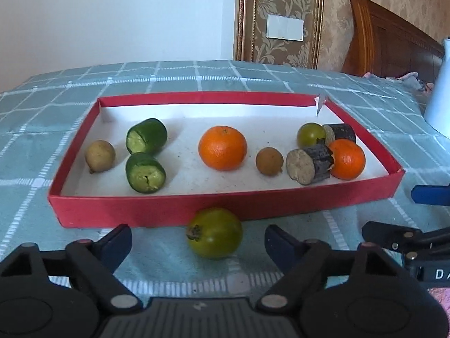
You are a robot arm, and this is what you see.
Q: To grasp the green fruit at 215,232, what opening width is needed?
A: 1.4 in
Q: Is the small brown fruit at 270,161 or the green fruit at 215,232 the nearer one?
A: The green fruit
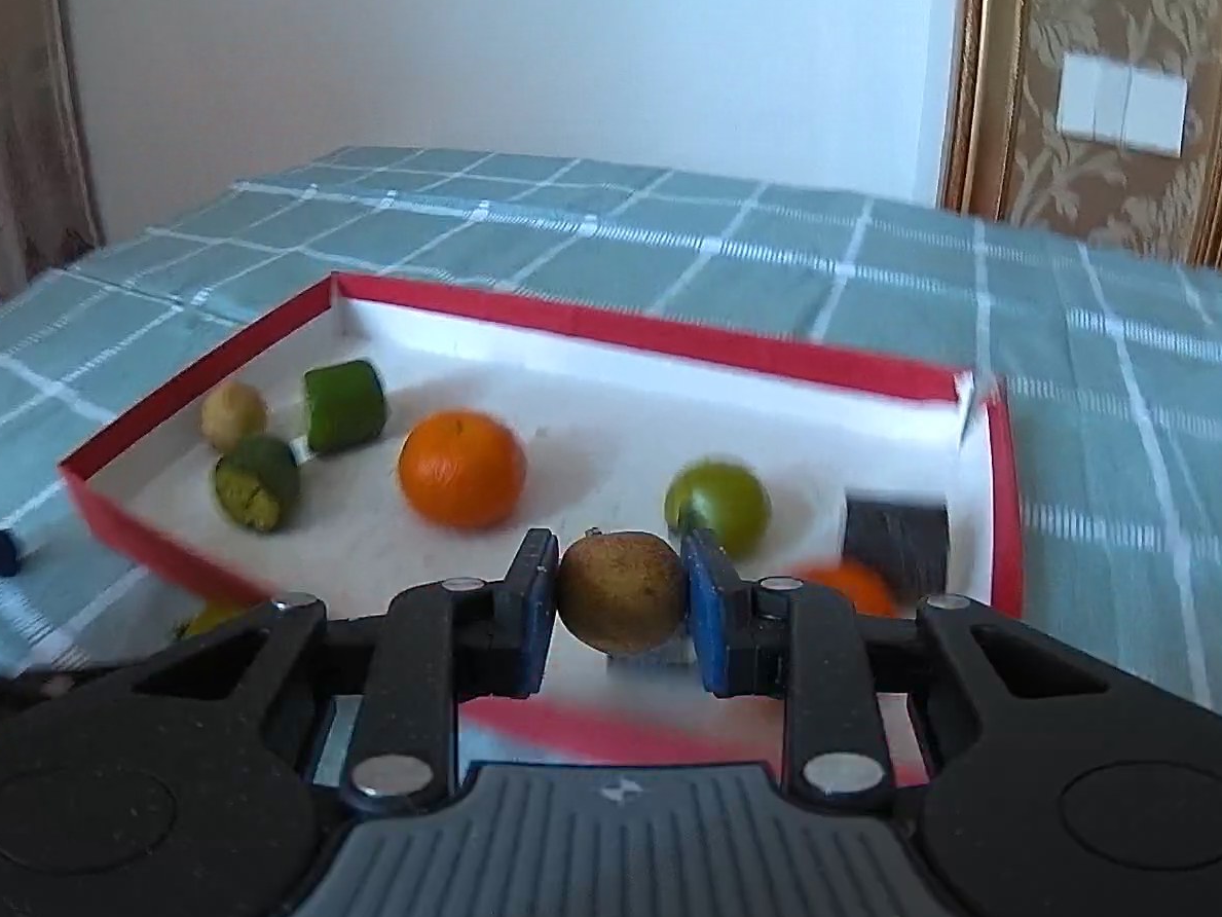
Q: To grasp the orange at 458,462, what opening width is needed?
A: 1.7 in
